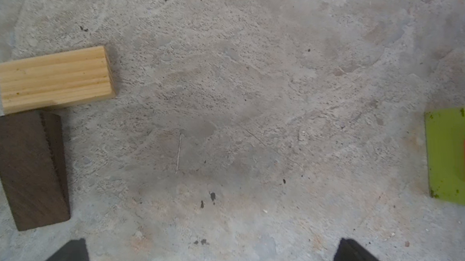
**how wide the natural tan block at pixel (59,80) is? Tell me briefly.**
That'd be about 0.030 m.

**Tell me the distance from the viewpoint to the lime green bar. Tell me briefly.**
I'd say 0.182 m.

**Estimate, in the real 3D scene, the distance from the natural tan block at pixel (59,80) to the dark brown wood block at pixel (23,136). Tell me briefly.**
My estimate is 0.034 m.

